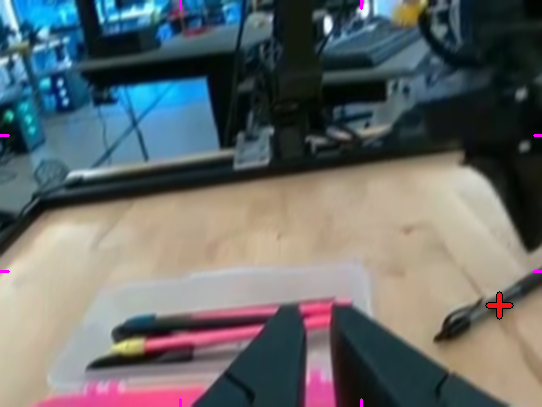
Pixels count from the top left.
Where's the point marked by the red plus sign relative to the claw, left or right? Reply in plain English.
Right, I think.

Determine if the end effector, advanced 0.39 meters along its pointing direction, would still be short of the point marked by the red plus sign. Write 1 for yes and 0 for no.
0

